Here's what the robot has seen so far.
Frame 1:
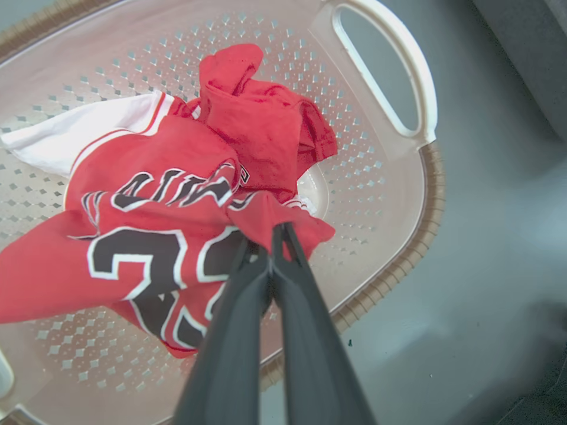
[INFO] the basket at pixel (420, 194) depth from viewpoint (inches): 7.2
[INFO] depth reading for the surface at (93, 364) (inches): 8.0
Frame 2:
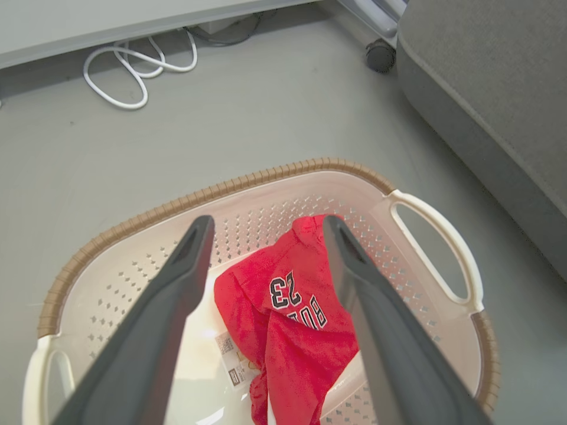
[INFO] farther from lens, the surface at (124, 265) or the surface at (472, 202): surface at (472, 202)
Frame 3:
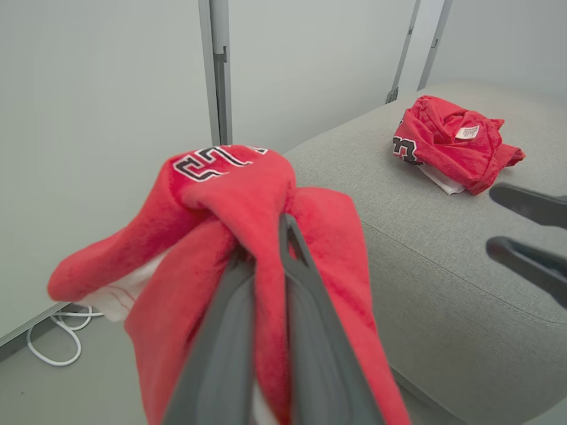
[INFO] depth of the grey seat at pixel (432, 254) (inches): 15.2
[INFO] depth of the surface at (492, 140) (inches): 18.0
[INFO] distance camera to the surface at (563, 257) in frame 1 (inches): 14.7
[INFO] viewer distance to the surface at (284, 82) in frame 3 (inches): 32.5
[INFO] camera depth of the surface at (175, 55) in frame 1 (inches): 8.4
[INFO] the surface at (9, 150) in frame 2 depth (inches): 15.2
